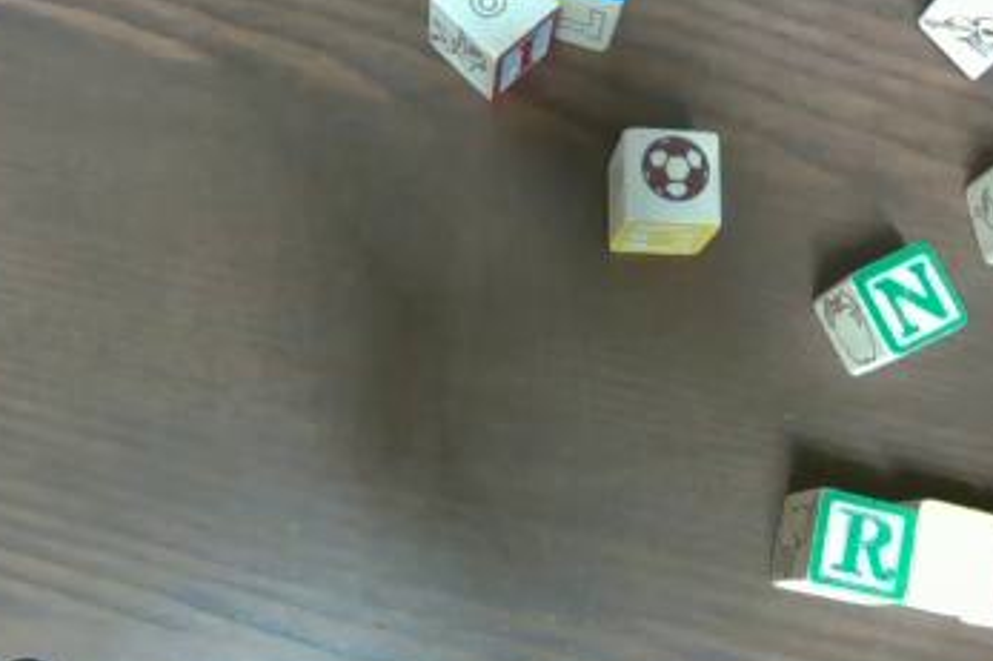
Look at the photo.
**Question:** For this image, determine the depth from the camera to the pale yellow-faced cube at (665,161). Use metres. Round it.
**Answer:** The depth of the pale yellow-faced cube at (665,161) is 0.28m.

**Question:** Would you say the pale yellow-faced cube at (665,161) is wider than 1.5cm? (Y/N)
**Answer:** Y

